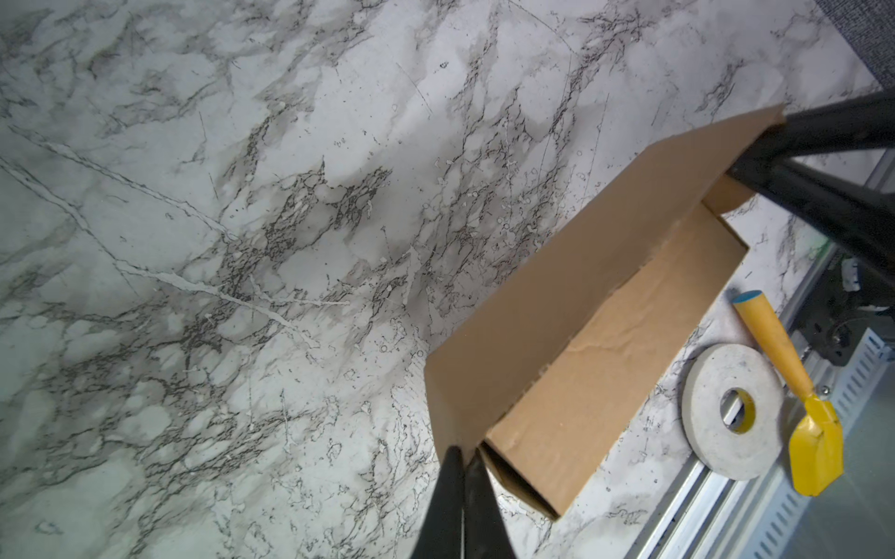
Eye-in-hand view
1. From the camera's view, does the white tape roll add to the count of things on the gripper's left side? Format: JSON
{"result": "no"}
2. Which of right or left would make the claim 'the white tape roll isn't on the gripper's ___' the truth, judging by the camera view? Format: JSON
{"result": "left"}
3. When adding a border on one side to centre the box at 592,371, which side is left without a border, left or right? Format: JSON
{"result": "left"}
